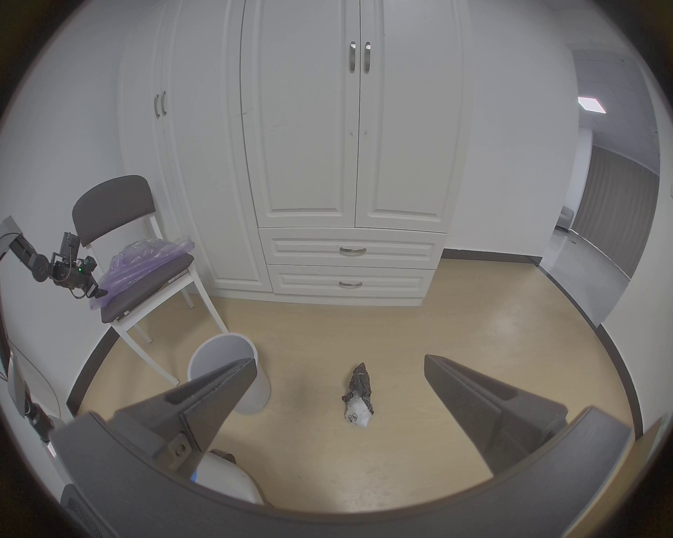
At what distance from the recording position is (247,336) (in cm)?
78.8

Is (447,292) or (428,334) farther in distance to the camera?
(447,292)

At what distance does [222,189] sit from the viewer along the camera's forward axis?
0.616 m

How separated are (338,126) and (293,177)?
0.763ft

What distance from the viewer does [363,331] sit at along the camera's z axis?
829 millimetres

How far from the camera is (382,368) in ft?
2.201

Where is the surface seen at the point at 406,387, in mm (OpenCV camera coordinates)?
(268, 452, 597)

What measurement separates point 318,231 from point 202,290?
529 millimetres

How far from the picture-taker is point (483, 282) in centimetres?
112.6

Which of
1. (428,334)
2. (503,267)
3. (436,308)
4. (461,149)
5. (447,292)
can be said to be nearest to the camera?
(461,149)

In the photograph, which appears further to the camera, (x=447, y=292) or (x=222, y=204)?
(x=447, y=292)

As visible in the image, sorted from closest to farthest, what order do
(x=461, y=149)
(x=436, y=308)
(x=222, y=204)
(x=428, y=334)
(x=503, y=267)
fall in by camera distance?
(x=461, y=149), (x=222, y=204), (x=428, y=334), (x=436, y=308), (x=503, y=267)

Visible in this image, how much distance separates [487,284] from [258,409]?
1.550m

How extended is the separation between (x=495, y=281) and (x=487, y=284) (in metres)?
0.121

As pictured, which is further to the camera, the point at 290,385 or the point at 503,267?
the point at 503,267

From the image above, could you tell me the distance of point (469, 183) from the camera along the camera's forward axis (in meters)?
1.037

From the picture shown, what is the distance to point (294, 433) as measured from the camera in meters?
0.466

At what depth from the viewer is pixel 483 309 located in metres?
0.908

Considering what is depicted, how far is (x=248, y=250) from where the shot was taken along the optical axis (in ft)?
2.553

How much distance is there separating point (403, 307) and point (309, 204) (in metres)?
0.716

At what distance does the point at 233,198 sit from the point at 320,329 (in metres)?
0.691

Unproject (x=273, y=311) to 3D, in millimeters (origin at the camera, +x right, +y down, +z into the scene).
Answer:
(-333, 223, 923)

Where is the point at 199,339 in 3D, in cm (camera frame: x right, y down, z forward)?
(-68.1, 34.9, 73.8)
